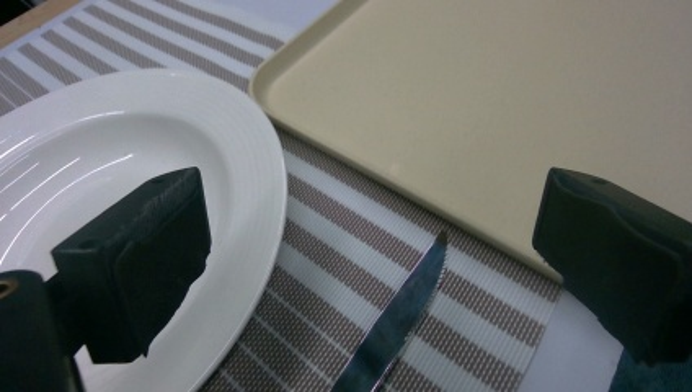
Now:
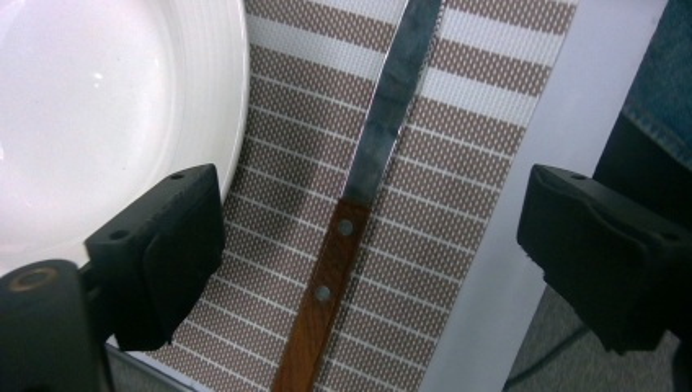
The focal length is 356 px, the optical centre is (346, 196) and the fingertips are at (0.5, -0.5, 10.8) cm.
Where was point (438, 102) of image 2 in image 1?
[416, 371]
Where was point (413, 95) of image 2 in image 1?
[395, 356]
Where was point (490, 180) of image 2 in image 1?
out of view
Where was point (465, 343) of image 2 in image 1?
out of view
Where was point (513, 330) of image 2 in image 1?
out of view
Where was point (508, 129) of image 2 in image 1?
out of view
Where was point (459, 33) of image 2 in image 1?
[446, 314]
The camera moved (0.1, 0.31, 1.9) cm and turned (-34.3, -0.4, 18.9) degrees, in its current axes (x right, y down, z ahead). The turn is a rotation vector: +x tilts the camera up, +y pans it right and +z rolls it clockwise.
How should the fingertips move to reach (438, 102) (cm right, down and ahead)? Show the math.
In image 1: (416, 371)
Lens distortion: small, but there's too little parallax to triangulate reliably
Estimated depth ≈ 13.6 cm
Right of the camera = (x - centre x) * depth / focal length = (438 - 346) * 13.6 / 356 = 3.5 cm
Down from the camera = (y - centre y) * depth / focal length = (102 - 196) * 13.6 / 356 = -3.6 cm
From the fingertips = (right, down, depth) - fingertips = (3.5, -3.6, 13.6) - (0.5, -0.5, 10.8) = (3.0, -3.1, 2.8) cm
Between the fingers? no
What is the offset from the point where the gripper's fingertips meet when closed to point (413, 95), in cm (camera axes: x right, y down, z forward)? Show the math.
In image 1: (395, 356)
Lens distortion: small, but there's too little parallax to triangulate reliably
Estimated depth ≈ 13.6 cm
Right of the camera = (x - centre x) * depth / focal length = (413 - 346) * 13.6 / 356 = 2.6 cm
Down from the camera = (y - centre y) * depth / focal length = (95 - 196) * 13.6 / 356 = -3.9 cm
From the fingertips = (right, down, depth) - fingertips = (2.6, -3.9, 13.6) - (0.5, -0.5, 10.8) = (2.1, -3.4, 2.8) cm
Between the fingers? no
